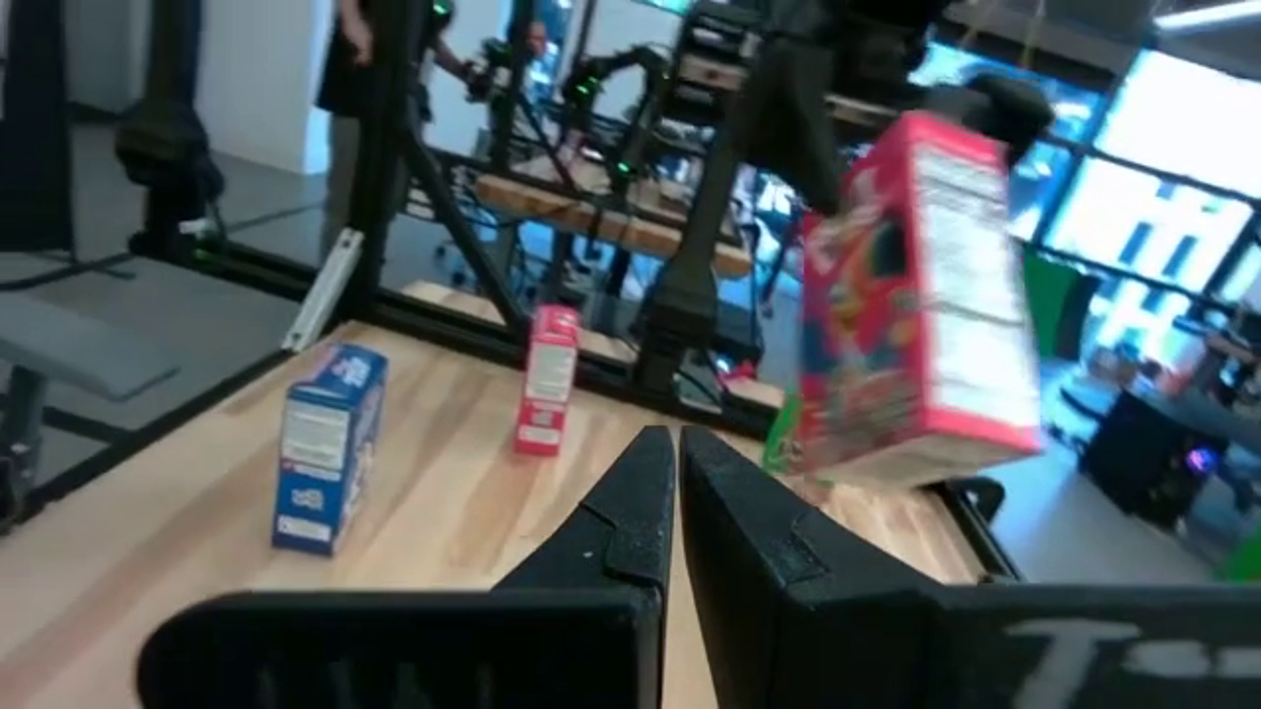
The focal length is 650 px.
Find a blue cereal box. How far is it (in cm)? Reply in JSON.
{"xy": [330, 426], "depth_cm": 38.4}
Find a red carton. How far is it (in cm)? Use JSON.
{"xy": [917, 341], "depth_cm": 19.5}
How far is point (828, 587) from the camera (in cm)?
5.8
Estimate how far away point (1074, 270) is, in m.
4.385
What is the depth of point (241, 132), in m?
3.786
